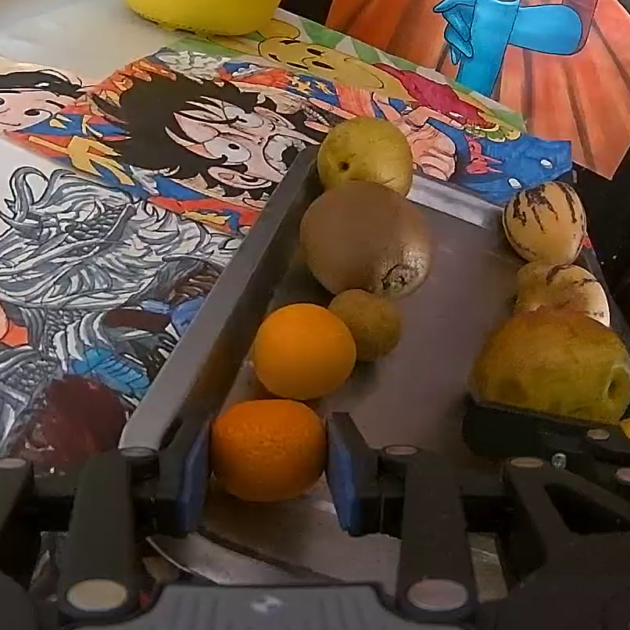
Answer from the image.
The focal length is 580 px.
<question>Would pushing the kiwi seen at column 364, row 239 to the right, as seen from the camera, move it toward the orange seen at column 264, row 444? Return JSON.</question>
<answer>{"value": "no"}</answer>
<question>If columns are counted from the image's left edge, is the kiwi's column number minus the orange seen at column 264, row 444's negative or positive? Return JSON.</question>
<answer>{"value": "positive"}</answer>
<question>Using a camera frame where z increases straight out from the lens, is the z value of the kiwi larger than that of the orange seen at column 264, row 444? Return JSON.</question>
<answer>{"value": "yes"}</answer>
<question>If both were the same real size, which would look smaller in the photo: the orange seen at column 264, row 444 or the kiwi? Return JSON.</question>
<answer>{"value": "the kiwi"}</answer>
